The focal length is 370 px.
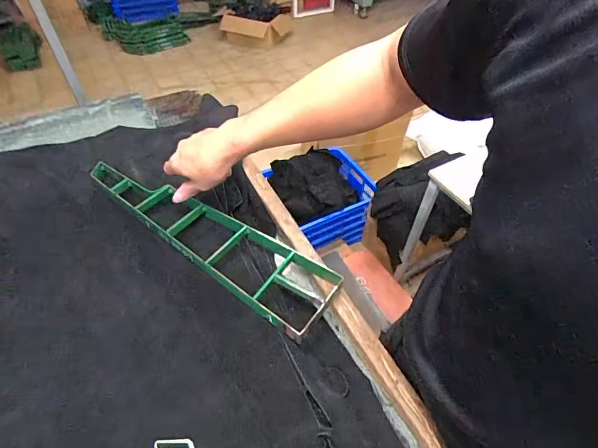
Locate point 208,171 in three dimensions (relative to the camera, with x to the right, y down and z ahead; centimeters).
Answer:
(-12.1, -7.0, 49.9)

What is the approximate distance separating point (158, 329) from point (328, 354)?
0.234 metres

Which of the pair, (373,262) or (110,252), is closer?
(110,252)

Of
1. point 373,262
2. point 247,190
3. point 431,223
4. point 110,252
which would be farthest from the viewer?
point 373,262

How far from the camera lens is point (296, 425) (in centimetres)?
42.8

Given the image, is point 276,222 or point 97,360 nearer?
point 97,360

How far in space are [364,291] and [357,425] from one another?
120.6cm

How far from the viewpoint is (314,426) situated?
0.427 m

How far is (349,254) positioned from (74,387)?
4.656 ft

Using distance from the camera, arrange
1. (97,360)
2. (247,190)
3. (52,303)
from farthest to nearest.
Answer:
(247,190), (52,303), (97,360)

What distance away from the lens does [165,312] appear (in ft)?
1.734

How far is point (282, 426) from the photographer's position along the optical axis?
426 mm

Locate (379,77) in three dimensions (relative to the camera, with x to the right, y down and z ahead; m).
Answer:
(0.088, -0.161, 0.407)

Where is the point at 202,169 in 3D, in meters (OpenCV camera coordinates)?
(-0.129, -0.074, 0.498)

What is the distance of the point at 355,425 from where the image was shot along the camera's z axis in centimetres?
43.3

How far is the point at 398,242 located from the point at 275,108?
123.0 centimetres

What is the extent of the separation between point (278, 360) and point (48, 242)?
414 mm

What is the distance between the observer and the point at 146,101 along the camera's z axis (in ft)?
2.866

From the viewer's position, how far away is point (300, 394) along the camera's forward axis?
0.450 m

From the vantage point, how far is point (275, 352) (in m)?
0.483

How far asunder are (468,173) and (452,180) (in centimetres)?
5.0

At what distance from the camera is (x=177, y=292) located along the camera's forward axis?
0.553 metres
